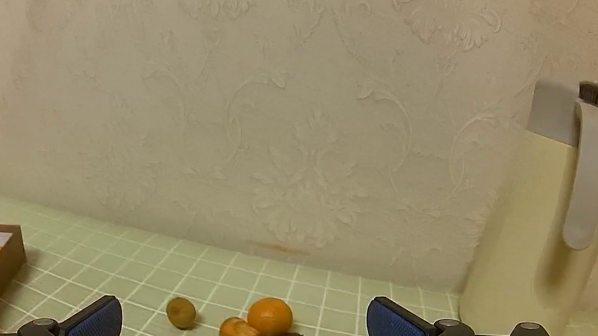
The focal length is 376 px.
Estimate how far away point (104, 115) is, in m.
0.486
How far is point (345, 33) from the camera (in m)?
0.366
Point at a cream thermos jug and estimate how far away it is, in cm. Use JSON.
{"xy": [546, 234], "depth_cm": 24.3}
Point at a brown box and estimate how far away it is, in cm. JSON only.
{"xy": [4, 264], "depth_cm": 34.2}
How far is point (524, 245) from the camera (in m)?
0.264
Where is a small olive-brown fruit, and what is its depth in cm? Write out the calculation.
Pixel: (181, 313)
Opposite edges: (166, 310), (197, 316)
Size in pixels = sqrt((197 - 166)**2 + (316 - 310)**2) = 32 px
Real size ~ 2.9 cm
Distance from the camera = focal length * real size / size in pixels = 376 * 2.9 / 32 = 34.1 cm
